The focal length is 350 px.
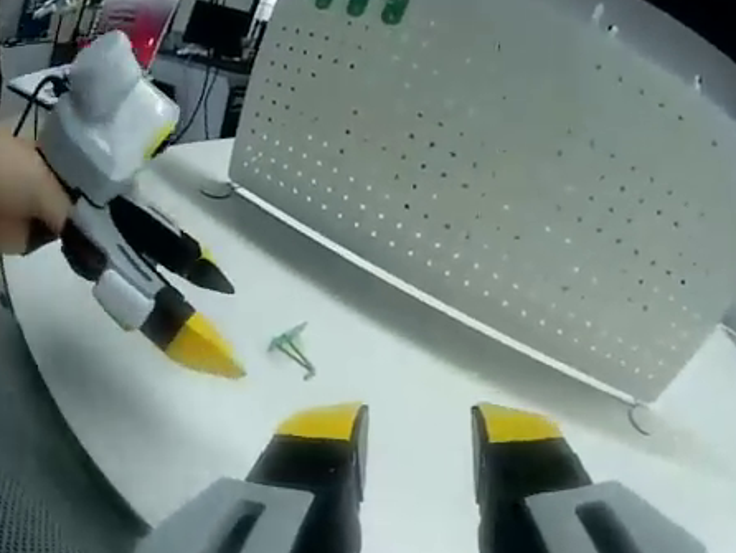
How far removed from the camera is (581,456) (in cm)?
27.2

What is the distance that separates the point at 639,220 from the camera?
28.0 cm

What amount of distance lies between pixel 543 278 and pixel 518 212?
8.1 cm

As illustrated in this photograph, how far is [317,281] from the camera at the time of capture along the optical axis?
0.401m

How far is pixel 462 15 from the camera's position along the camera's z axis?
28.1 cm

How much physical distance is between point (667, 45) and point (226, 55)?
3.656m

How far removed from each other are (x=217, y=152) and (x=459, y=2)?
0.531m

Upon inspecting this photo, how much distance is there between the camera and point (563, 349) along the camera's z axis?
374 mm

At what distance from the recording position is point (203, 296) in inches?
12.56

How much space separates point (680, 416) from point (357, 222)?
1.887 ft

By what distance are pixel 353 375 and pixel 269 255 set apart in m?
0.189

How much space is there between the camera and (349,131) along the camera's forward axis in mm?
397

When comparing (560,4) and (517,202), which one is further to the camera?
(560,4)

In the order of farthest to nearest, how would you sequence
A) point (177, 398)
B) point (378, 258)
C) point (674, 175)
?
point (378, 258), point (674, 175), point (177, 398)

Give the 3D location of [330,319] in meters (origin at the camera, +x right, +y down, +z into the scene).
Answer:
(-0.038, 0.044, 0.355)

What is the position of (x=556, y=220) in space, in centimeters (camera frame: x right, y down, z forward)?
(19.7, -5.6, 32.4)

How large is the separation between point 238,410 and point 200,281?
9.8cm

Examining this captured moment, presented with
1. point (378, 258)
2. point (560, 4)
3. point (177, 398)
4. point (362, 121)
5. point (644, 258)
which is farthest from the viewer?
point (560, 4)

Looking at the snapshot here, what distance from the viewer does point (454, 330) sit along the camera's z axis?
0.401 m

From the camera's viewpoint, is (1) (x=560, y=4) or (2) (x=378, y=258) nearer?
(2) (x=378, y=258)

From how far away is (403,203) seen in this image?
39.7cm

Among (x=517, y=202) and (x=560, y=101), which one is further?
(x=517, y=202)

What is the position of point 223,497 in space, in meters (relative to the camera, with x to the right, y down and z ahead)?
(-0.031, 0.046, 0.057)
